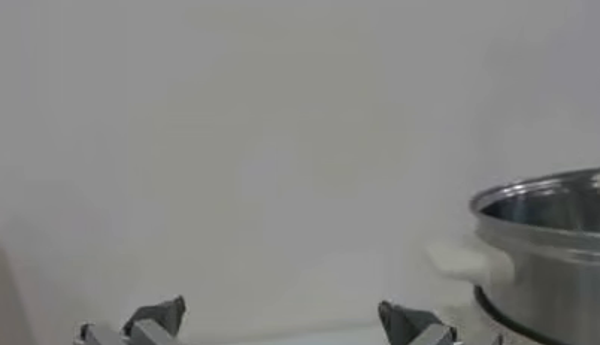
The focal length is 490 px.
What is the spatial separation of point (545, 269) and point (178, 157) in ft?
1.654

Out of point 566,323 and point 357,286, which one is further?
point 357,286

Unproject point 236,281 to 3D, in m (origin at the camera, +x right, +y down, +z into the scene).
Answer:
(-0.094, 0.161, 0.716)

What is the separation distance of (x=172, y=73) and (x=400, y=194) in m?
0.360

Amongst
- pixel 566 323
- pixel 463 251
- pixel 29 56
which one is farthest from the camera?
pixel 29 56

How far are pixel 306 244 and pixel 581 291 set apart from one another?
44.7cm

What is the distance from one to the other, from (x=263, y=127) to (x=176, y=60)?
15.0 cm

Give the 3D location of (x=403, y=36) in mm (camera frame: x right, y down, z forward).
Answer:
(138, -181, 675)

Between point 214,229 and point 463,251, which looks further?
point 214,229

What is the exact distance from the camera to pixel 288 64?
0.675 meters

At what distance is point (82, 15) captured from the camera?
658mm

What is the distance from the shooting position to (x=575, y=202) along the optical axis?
46.3cm

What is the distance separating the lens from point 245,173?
0.693 meters

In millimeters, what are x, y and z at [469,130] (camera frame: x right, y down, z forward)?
(231, -57, 693)

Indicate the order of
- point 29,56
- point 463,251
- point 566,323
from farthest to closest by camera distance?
point 29,56
point 463,251
point 566,323

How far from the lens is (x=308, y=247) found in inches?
27.97

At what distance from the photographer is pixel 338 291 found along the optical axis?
0.721m

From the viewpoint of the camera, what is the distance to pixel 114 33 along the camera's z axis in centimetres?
66.2

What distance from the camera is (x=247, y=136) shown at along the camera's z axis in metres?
0.686

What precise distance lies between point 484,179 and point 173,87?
1.477 ft

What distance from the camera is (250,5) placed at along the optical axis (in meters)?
0.663

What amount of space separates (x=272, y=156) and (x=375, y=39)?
0.209 meters

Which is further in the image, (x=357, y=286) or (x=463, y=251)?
(x=357, y=286)
